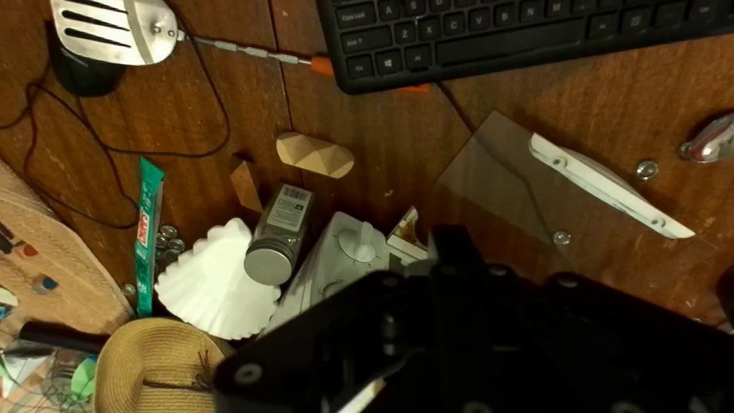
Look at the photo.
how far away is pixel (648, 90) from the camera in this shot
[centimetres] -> The depth is 36.7cm.
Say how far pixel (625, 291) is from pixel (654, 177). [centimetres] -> Around 15.3cm, point to point.
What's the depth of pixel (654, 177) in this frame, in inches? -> 16.2in.
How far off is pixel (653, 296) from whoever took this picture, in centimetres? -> Roughly 49.7cm.
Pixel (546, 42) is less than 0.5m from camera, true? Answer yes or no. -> yes
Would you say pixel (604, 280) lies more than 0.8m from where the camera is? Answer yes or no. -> no
